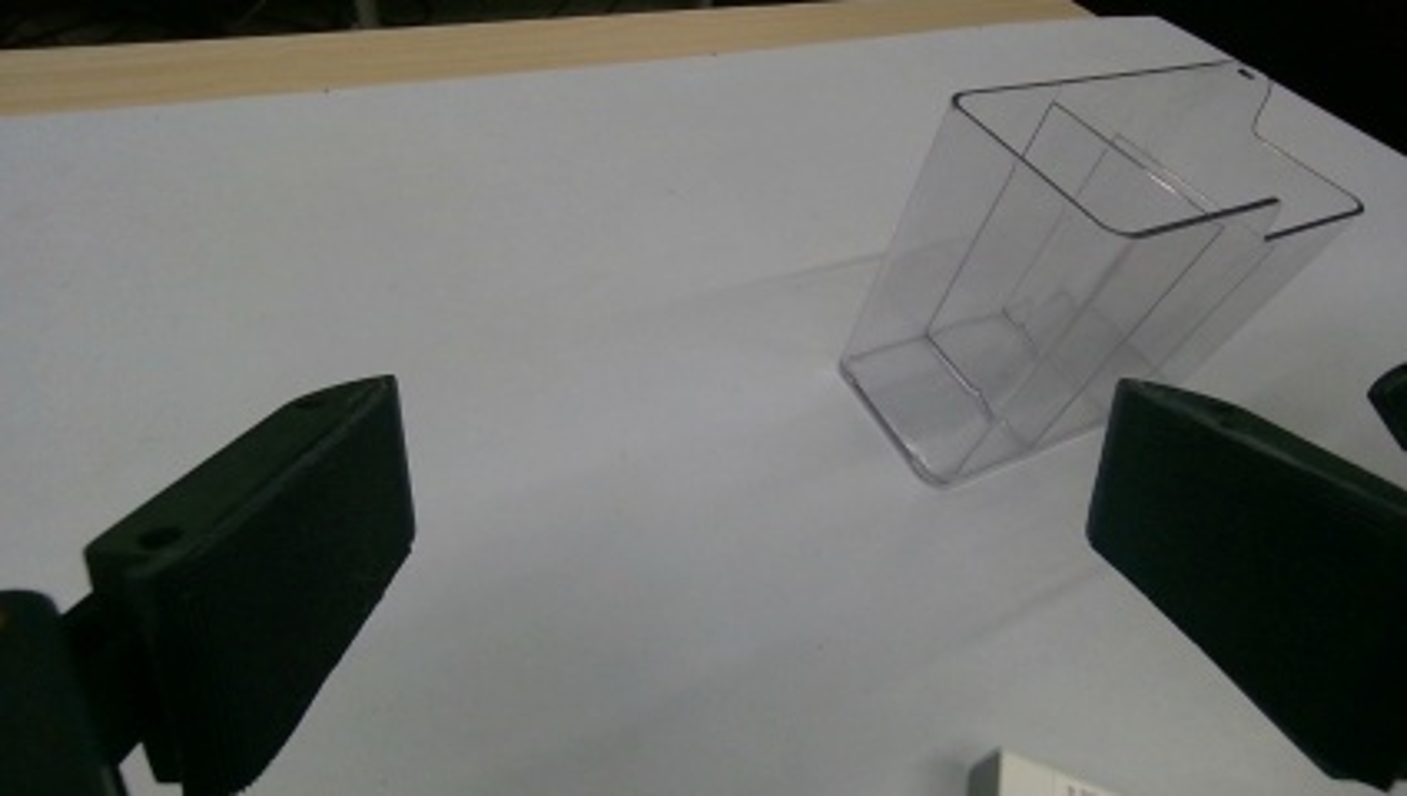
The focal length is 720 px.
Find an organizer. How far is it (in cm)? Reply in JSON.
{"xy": [1076, 263], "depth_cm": 16.5}
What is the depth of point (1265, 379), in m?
0.29
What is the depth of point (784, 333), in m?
0.27
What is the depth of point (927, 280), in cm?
21.0
